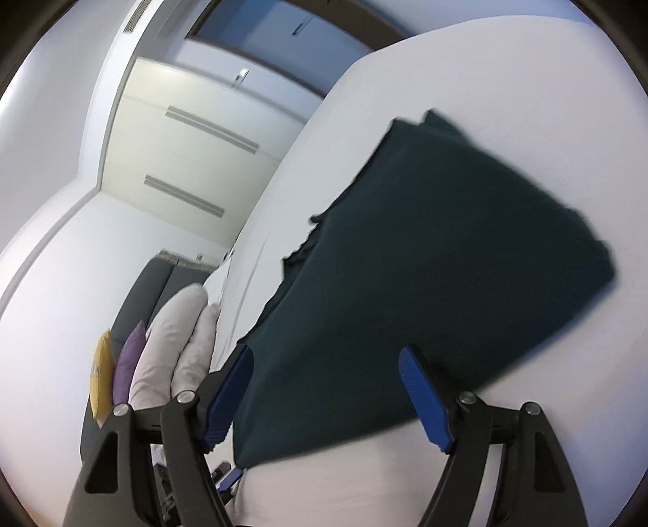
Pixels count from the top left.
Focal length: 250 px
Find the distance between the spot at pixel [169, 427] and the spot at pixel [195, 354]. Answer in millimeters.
995 millimeters
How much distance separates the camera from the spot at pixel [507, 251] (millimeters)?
119 millimeters
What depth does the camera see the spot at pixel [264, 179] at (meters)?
2.316 meters
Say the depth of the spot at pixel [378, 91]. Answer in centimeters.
44.9 centimeters
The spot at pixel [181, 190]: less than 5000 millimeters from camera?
Yes
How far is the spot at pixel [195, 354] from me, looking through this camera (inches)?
35.1 inches
